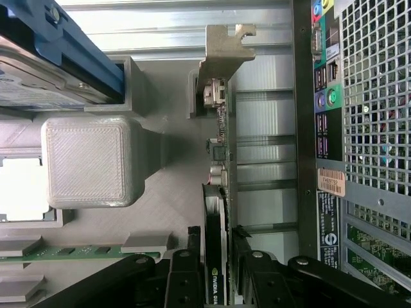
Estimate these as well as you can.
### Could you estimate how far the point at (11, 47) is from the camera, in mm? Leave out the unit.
78

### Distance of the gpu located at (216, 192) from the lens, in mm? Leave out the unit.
146

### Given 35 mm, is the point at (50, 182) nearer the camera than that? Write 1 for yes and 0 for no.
0

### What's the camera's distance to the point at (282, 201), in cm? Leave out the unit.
23

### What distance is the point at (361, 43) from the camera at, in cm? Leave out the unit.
14

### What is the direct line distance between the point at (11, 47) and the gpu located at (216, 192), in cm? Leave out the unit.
11

